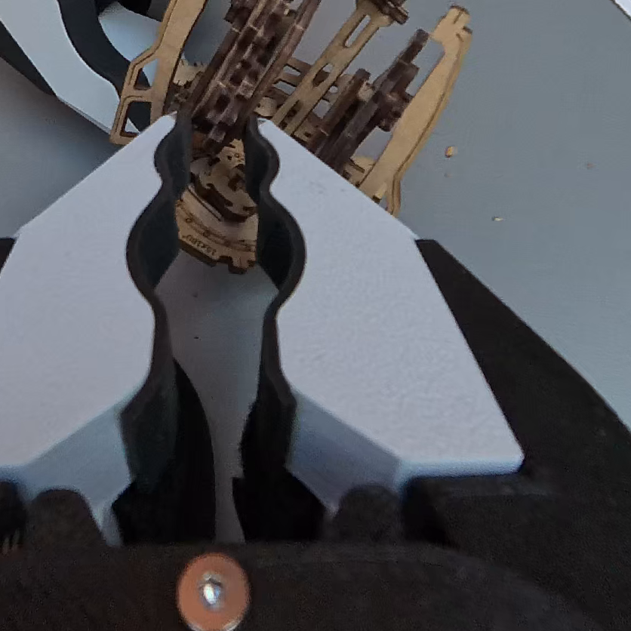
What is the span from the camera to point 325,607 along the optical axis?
5.7 centimetres

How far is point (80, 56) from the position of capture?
0.167 metres

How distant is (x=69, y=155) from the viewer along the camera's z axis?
20.2 centimetres

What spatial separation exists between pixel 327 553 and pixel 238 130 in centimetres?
10.4

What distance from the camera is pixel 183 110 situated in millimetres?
143

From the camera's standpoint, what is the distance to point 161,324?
0.081 m

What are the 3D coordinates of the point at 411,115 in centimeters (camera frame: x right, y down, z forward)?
(2.1, -4.6, 13.5)

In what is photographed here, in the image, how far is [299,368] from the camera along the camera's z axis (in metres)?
0.078

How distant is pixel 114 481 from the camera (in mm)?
76

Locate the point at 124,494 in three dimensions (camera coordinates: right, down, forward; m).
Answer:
(-0.046, 0.040, 0.153)

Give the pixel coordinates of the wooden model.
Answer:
[291, 73]

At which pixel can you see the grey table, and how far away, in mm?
[598, 309], 188 mm

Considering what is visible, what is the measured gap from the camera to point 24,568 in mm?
55
